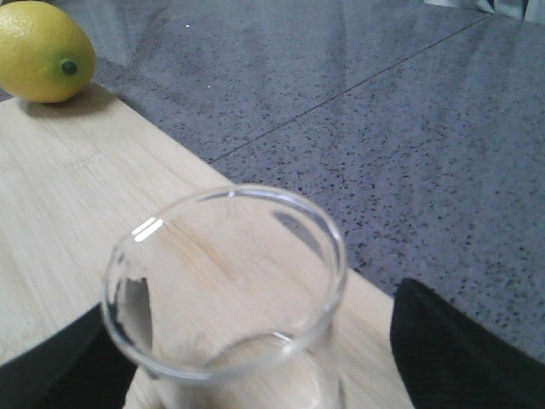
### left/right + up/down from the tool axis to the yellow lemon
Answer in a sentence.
Jog 0.136 m to the left and 0.063 m up.

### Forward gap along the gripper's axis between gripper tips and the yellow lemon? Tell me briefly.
0.172 m forward.

